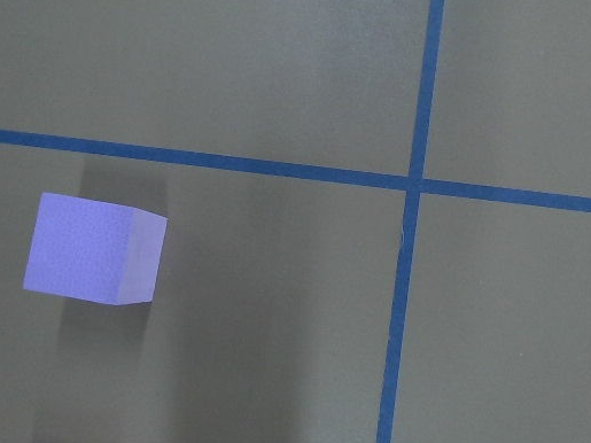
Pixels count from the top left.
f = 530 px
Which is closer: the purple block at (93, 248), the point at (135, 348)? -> the purple block at (93, 248)
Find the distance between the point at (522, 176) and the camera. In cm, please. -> 36.8 cm
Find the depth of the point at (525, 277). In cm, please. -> 36.2 cm
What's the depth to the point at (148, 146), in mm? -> 392 mm
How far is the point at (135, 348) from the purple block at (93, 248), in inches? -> 3.6 in
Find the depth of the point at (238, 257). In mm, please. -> 379 mm
